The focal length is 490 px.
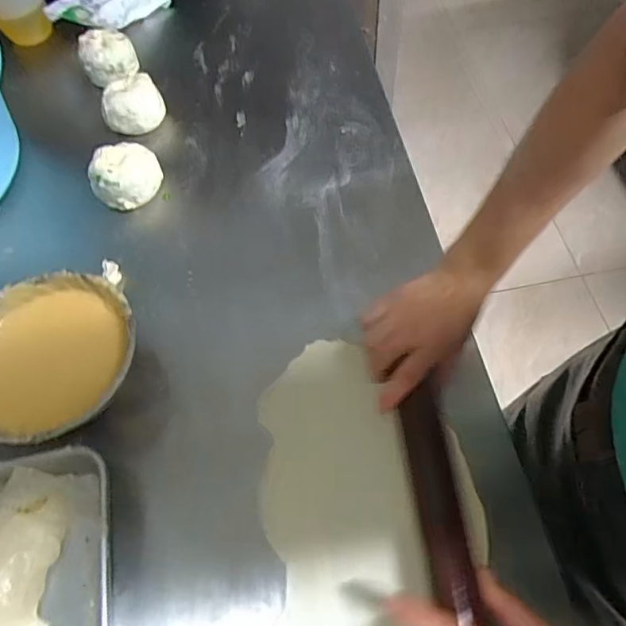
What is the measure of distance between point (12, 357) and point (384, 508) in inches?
14.88

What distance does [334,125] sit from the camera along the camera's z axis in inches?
26.07

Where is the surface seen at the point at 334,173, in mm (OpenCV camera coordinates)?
(27, -176, 622)

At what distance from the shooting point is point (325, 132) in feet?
2.153

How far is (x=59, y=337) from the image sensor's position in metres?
0.493

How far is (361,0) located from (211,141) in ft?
2.180

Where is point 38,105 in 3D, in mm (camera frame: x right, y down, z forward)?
(-504, -381, 906)

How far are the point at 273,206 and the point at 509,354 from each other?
1059mm

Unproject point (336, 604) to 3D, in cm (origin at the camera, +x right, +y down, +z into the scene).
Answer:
(1.9, 24.2, 40.9)

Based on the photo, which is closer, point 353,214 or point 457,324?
point 457,324

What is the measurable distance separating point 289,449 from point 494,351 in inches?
44.07

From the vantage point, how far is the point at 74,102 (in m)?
0.922

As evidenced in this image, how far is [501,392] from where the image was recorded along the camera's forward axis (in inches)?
56.11

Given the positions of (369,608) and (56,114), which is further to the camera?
(56,114)

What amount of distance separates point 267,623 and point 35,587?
198 mm

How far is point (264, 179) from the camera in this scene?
2.069 feet

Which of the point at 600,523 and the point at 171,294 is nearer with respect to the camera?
the point at 600,523

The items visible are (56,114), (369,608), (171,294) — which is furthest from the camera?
(56,114)

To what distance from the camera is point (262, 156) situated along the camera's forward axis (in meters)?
0.659

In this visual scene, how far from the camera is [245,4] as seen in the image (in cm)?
83.7

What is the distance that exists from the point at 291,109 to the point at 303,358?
0.375 m

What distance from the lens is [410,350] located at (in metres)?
0.424

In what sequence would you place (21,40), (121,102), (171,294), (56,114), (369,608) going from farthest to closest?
(56,114) > (21,40) > (121,102) > (171,294) > (369,608)
